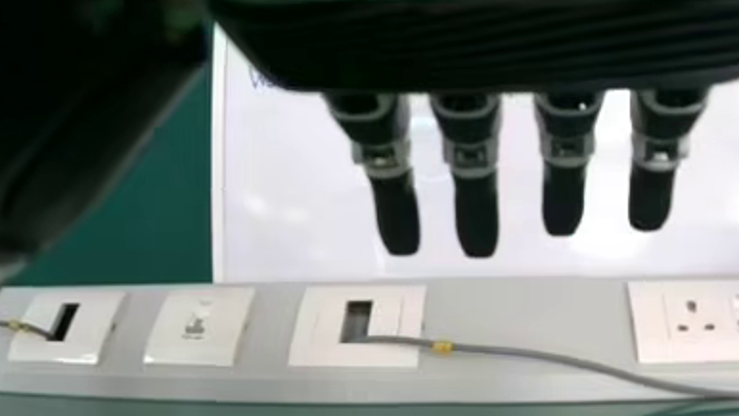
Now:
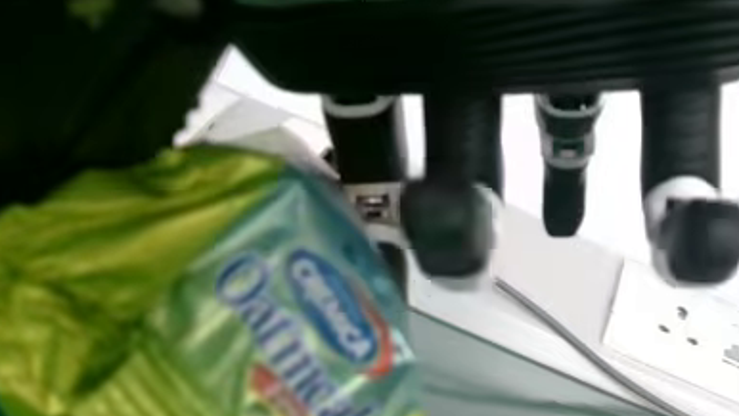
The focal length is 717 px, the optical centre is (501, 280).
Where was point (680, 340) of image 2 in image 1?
[699, 331]
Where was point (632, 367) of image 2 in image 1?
[671, 371]
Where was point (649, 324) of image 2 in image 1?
[670, 329]
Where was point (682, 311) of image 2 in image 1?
[691, 304]
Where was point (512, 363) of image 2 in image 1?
[575, 413]
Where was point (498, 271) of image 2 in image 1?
[530, 340]
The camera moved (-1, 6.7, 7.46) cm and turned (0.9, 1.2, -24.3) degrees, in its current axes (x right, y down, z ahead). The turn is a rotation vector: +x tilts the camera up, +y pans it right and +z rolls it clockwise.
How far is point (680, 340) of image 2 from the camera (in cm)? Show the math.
In image 1: (699, 331)
Lens distortion: small
Without the rotation = (699, 331) rotated by (-0.9, -1.2, 24.3) degrees = (643, 415)
Parallax in y = 415 - 340 = 75 px
Pixels from centre = 415 - 280 = 135 px
Depth = (focal length * move down - pixels from centre * move ahead) / parallax = (717 * 6.7 - 135 * 7.46) / 75 = (4803.9 - 1007.1) / 75 = 3796.8 / 75 = 50.6 cm
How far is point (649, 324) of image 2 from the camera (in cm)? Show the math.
In image 1: (670, 329)
Lens distortion: small
Without the rotation = (670, 329) rotated by (-0.9, -1.2, 24.3) degrees = (618, 402)
Parallax in y = 402 - 324 = 78 px
Pixels from centre = 402 - 280 = 122 px
Depth = (focal length * move down - pixels from centre * move ahead) / parallax = (717 * 6.7 - 122 * 7.46) / 78 = (4803.9 - 910.12) / 78 = 3893.78 / 78 = 49.9 cm
